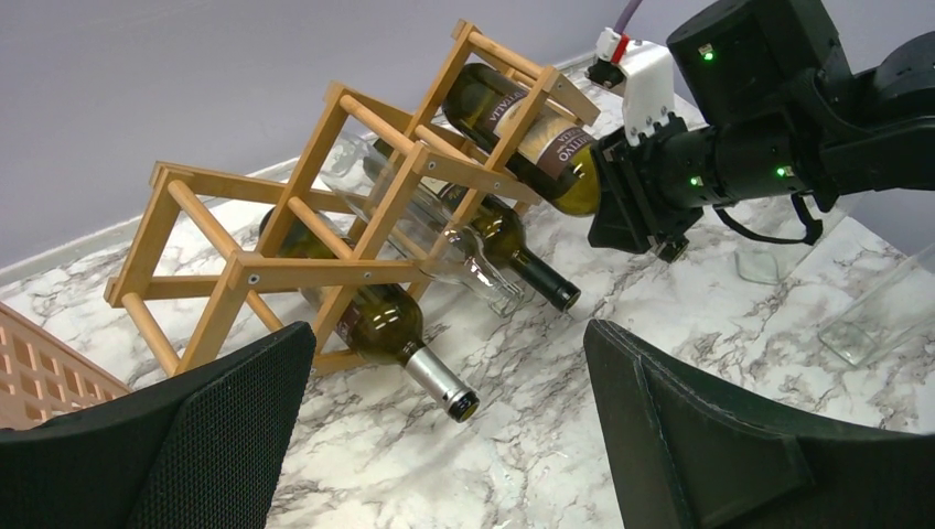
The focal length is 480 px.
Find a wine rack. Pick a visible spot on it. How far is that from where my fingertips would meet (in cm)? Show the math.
Where the fingertips would meet: pixel (448, 330), depth ≈ 14.9 cm
Wine rack: pixel (433, 153), depth ≈ 35.5 cm
Ahead = object depth − fingertip depth = 35.5 − 14.9 = 20.6 cm
Right of the fingertips ≈ -2.1 cm
Down from the fingertips ≈ -10.5 cm
Total distance = √(ahead² + right² + down²) = √(20.6² + (-2.1)² + (-10.5)²) = 23.2 cm
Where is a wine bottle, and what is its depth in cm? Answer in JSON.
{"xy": [378, 330], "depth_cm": 42.3}
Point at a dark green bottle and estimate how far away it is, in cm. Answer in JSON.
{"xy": [497, 223], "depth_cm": 49.1}
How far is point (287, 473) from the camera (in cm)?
44.8
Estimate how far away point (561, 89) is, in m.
0.429
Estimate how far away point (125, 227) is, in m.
0.621
